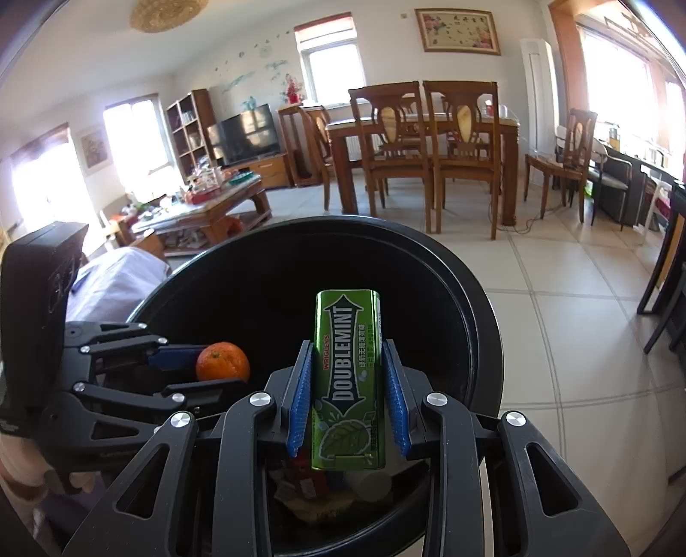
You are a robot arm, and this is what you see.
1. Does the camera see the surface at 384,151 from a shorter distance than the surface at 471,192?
Yes
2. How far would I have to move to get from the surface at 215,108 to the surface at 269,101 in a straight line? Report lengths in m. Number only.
1.02
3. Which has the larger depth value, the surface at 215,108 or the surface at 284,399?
surface at 215,108
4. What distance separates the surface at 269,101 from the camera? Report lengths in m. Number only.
2.91
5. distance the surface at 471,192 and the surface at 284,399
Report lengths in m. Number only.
2.56
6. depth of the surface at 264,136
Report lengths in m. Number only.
2.99
